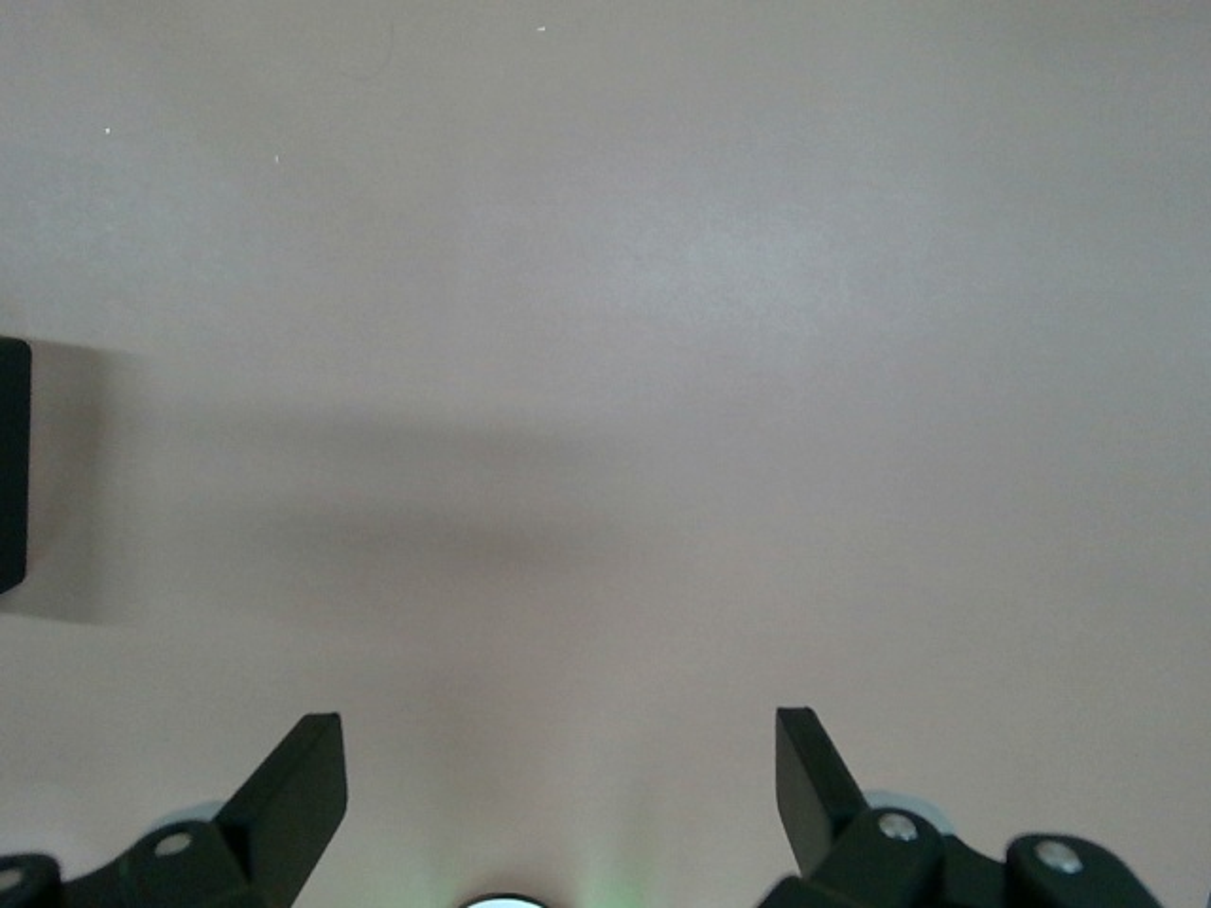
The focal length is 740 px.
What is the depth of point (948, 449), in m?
0.630
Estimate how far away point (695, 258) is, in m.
0.605
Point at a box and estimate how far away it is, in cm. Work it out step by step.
Position in the image: (14, 466)
Opposite edges: (16, 339), (16, 585)
Size in the image = 585 − 339 = 246 px
Physical size ≈ 22.0 cm
Distance from the camera = focal length × physical size ÷ size in the image = 740 × 22.0 ÷ 246 = 66.2 cm
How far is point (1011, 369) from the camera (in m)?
0.618
